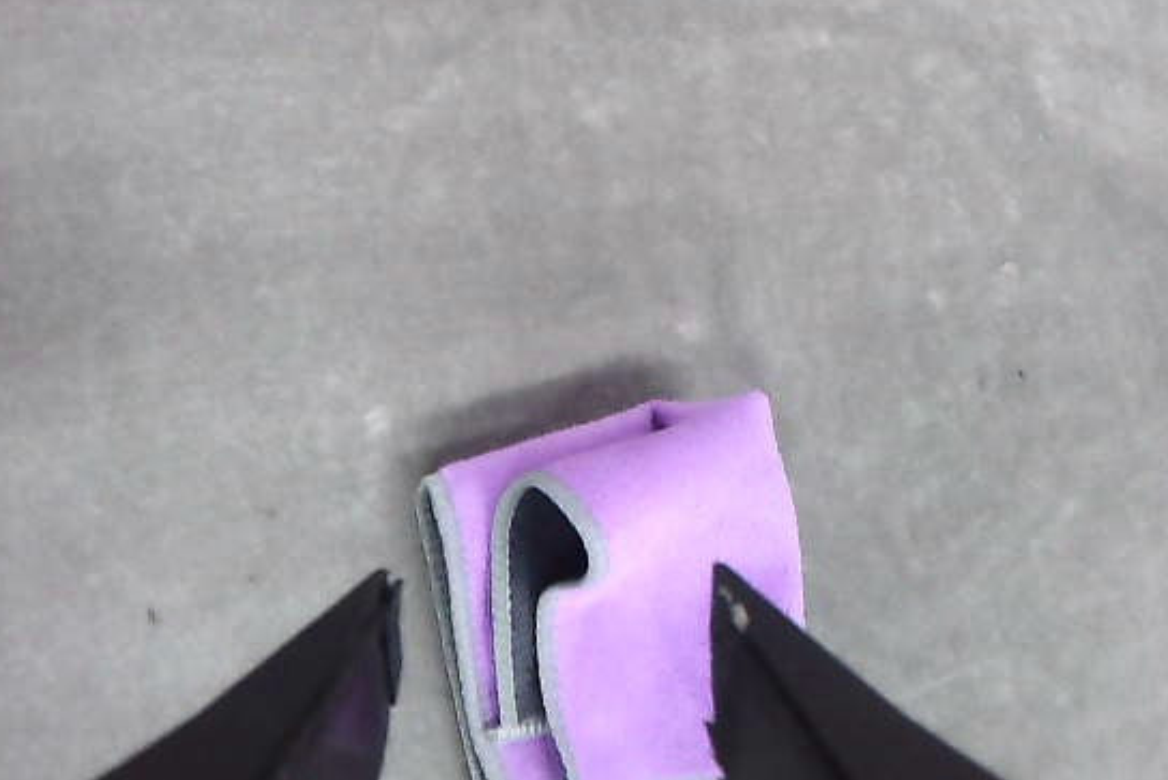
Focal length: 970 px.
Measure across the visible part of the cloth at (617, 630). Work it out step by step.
Physical size ≈ 12.7 cm
Opposite edges: (447, 669), (801, 590)
Size in the image = √((801 - 447)² + (669 - 590)²) = 363 px
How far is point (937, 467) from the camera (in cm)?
40.8
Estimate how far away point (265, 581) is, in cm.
29.6
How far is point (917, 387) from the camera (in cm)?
41.1
